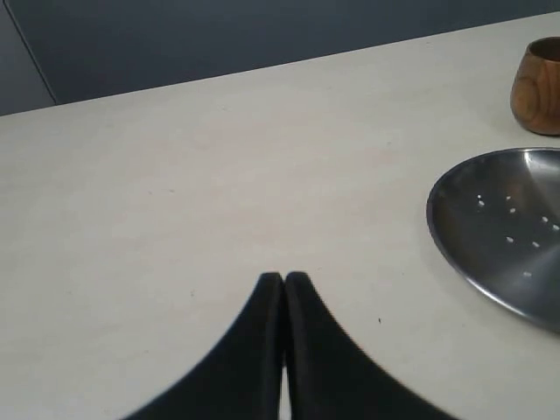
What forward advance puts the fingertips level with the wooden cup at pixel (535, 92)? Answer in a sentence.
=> The along-axis distance from the fingertips to the wooden cup at pixel (535, 92) works out to 0.303 metres.
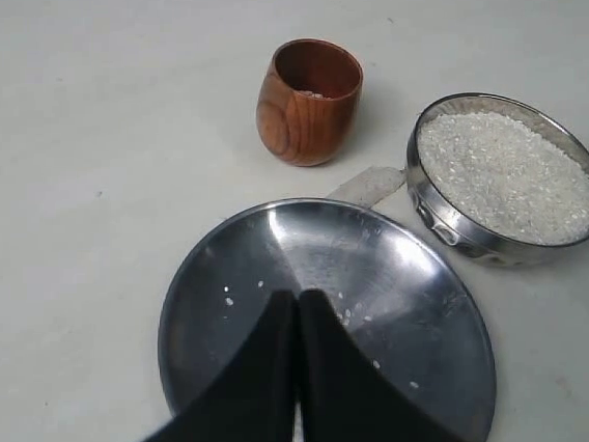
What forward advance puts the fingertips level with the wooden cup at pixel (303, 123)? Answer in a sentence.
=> The along-axis distance from the fingertips to the wooden cup at pixel (303, 123) works out to 0.247 metres.
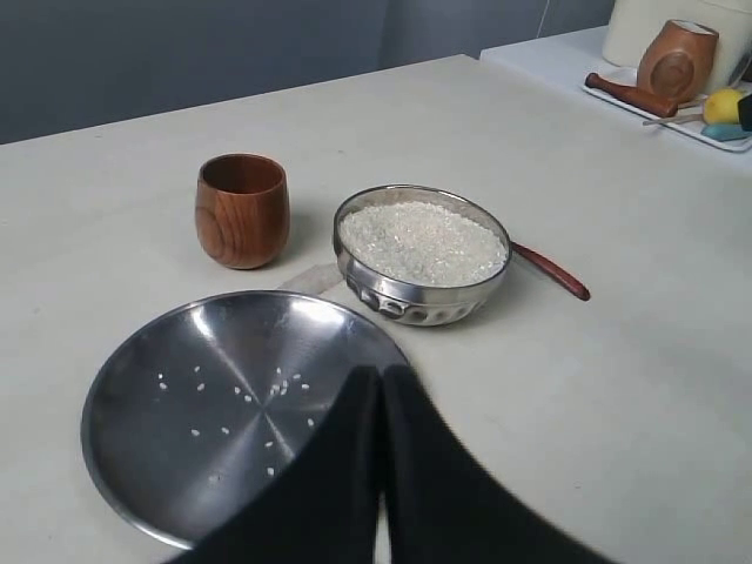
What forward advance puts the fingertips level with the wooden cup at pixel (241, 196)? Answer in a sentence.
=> The along-axis distance from the fingertips to the wooden cup at pixel (241, 196) works out to 0.316 metres.
